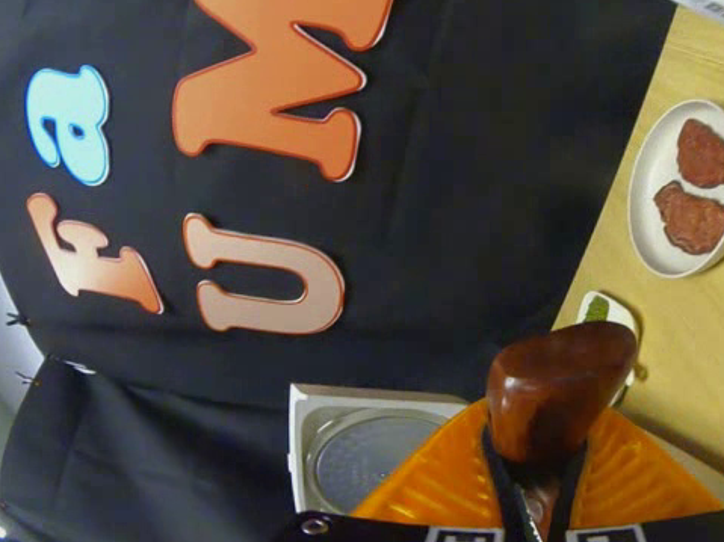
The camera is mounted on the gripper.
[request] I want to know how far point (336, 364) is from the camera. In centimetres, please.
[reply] 102.2 cm.
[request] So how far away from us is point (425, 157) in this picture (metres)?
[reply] 0.686 m.
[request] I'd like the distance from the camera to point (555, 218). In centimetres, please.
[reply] 73.8 cm.
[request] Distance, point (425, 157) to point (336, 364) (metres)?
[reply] 0.554 m.
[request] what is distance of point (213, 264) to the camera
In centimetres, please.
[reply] 85.4 cm.
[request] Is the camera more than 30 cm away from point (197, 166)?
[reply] Yep.
